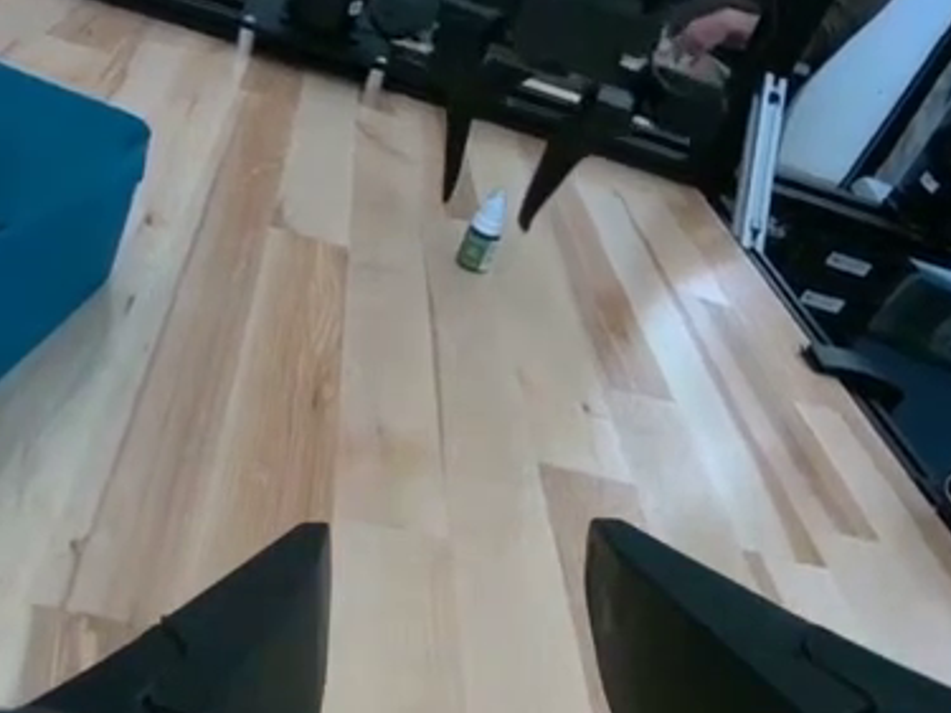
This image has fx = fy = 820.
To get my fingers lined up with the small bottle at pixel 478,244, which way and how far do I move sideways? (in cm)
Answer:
3.7 to the right
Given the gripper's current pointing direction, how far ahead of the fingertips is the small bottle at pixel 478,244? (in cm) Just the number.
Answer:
37.5
